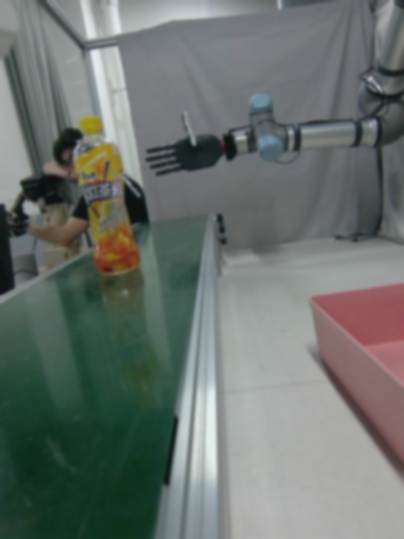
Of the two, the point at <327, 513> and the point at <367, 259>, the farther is the point at <367, 259>.
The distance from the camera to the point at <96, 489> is 0.147 meters.
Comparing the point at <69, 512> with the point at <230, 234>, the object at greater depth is the point at <230, 234>.
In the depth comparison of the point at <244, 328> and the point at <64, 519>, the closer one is the point at <64, 519>.
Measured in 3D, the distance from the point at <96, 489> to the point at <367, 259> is 1.224 meters.
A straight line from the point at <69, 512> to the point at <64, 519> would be 0.003 meters long.
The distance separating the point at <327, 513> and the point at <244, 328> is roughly 0.471 meters.
